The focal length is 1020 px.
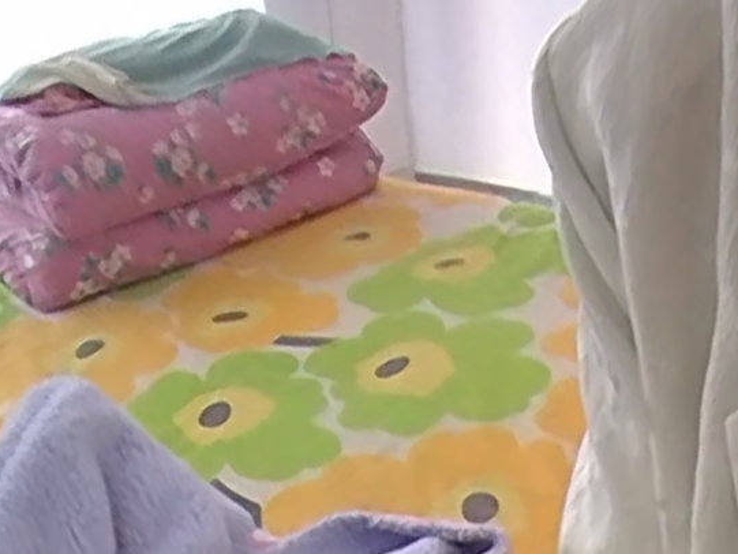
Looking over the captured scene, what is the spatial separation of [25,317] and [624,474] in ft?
4.306

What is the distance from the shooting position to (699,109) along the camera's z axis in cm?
22.8

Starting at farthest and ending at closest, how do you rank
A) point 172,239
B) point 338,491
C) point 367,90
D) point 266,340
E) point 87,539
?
point 367,90 → point 172,239 → point 266,340 → point 338,491 → point 87,539

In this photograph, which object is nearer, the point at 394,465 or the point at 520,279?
the point at 394,465

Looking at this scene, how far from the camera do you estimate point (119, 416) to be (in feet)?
2.332

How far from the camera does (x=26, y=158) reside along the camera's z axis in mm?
1390

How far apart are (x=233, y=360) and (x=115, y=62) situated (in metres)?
0.536

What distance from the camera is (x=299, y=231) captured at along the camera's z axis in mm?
1634

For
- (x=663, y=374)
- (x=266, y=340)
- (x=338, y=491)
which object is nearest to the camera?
(x=663, y=374)

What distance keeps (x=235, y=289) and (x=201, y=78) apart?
13.87 inches

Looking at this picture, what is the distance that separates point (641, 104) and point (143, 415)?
1002 millimetres

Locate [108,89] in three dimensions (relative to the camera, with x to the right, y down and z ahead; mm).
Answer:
(-385, -277, 1502)

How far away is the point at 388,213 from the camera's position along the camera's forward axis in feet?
5.618

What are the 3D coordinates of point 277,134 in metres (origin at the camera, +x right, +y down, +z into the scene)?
(-0.148, -0.231, 1.648)

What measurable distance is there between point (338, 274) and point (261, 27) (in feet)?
1.548

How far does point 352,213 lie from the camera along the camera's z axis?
1.703m

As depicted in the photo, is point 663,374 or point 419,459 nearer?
point 663,374

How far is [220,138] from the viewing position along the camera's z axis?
1560mm

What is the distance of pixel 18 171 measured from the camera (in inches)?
54.46

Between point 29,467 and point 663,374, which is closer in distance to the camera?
point 663,374

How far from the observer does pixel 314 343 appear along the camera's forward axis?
1315 millimetres

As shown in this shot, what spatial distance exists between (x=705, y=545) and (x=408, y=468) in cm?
81.7

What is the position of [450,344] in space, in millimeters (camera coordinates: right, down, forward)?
(103, 85, 1282)
